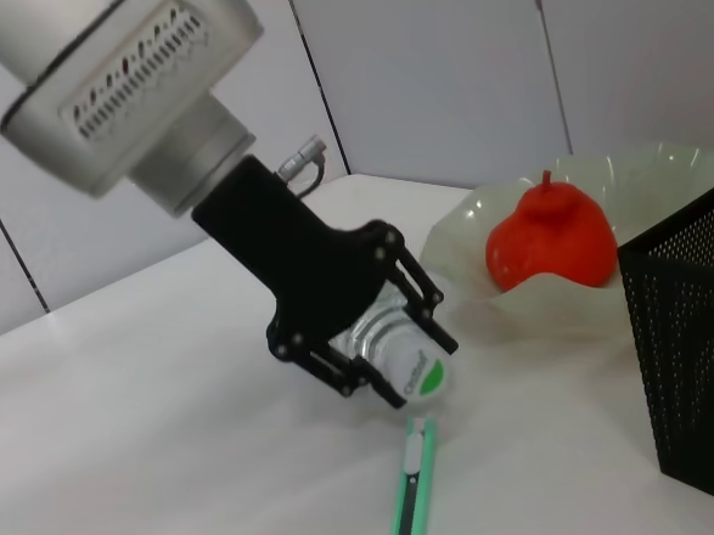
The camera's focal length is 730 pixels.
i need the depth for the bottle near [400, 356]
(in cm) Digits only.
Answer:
38.9
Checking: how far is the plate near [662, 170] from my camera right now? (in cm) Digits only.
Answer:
52.8
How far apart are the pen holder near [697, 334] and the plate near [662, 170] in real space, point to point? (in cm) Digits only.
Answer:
28.8
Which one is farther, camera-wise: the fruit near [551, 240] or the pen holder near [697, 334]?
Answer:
fruit
